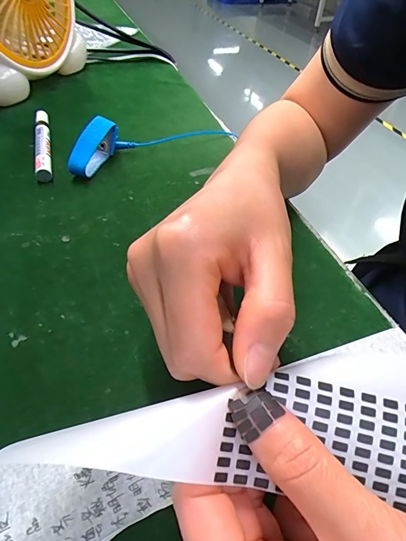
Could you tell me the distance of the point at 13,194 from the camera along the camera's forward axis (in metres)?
0.329

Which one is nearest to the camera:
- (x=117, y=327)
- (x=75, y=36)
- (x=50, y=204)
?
(x=117, y=327)

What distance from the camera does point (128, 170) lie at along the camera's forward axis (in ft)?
1.182

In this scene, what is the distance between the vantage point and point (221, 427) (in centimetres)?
12.5

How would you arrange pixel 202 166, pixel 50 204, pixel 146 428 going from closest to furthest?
1. pixel 146 428
2. pixel 50 204
3. pixel 202 166

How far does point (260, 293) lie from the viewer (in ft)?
0.435

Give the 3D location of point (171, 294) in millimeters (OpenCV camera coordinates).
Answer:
(-12, 9, 129)

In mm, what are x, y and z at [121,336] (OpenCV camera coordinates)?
(-53, 43, 225)

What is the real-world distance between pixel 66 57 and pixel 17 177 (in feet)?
0.975

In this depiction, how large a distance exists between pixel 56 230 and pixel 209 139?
0.217 metres

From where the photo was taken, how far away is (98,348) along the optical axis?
0.218 m

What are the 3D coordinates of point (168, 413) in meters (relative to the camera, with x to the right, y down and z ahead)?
(-0.013, 0.053, 0.129)

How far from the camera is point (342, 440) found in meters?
0.129

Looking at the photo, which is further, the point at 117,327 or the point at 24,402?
the point at 117,327

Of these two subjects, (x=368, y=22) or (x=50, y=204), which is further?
(x=50, y=204)

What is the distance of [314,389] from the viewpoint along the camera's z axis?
5.24 inches

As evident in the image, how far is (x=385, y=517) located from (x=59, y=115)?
49.5cm

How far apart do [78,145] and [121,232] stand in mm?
108

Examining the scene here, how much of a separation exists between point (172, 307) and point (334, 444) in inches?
3.10

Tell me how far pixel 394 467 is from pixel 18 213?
32.1 cm

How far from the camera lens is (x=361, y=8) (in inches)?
9.94

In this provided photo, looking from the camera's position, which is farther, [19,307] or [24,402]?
[19,307]

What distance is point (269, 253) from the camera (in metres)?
0.143
